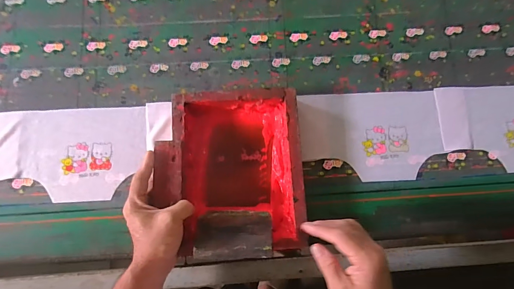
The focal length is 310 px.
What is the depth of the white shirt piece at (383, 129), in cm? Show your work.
Endpoints: (301, 140), (470, 133)
Actual size ~ 30.4 cm
Size in the image = sqrt((470 - 301)**2 + (140 - 133)**2) = 169 px
Depth = focal length * actual size / size in the image = 310 * 30.4 / 169 = 55.8 cm
